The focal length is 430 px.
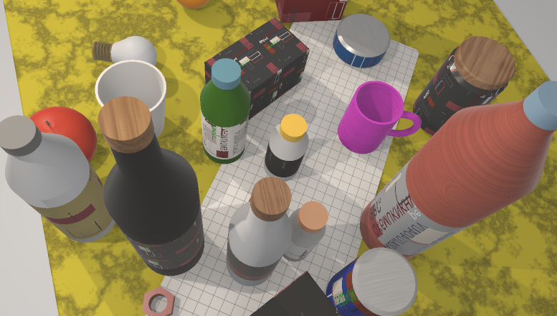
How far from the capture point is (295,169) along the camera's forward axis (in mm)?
552

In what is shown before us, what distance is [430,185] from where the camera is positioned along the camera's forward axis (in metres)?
0.382

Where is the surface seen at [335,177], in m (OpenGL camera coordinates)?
(0.079, -0.027, -0.590)

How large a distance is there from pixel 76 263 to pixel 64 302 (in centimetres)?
4.4

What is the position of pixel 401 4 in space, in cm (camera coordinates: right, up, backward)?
(21.3, 26.6, -75.1)

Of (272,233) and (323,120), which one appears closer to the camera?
(272,233)

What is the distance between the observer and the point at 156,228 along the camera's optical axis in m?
0.339

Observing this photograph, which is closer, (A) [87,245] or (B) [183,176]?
(B) [183,176]

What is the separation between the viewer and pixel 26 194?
37.7 centimetres

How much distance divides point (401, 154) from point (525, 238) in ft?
0.660

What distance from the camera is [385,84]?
564mm

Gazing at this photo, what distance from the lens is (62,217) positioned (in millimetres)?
429

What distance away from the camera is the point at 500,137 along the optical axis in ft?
1.044

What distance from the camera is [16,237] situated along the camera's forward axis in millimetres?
1340

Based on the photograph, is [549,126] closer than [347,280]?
Yes

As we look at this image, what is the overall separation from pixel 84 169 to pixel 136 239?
92 millimetres

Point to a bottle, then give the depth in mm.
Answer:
(54, 179), 375 mm

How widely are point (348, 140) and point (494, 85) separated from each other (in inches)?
7.54

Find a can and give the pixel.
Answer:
[361,40]
